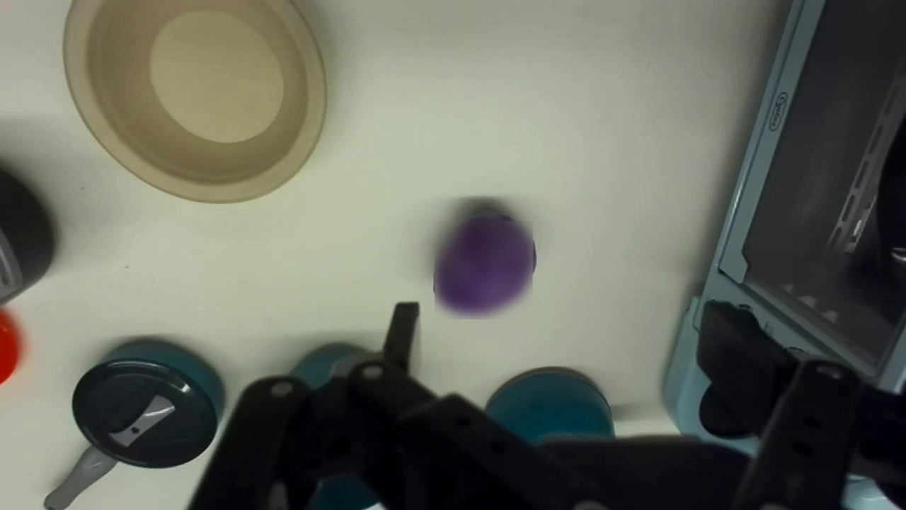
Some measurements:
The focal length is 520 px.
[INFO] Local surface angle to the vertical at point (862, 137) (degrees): 14°
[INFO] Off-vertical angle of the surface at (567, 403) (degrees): 20°
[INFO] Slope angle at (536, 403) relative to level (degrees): 76°
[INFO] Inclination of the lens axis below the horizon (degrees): 66°
